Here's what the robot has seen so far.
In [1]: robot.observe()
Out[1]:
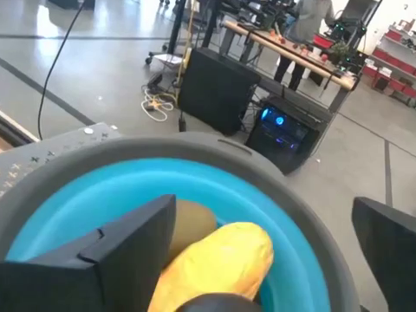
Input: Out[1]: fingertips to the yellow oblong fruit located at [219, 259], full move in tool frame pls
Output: Left: 24mm, then down: 56mm, then forward: 34mm
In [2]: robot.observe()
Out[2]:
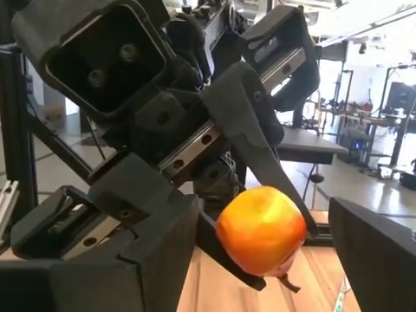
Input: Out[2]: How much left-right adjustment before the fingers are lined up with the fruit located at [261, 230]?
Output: Left: 5mm
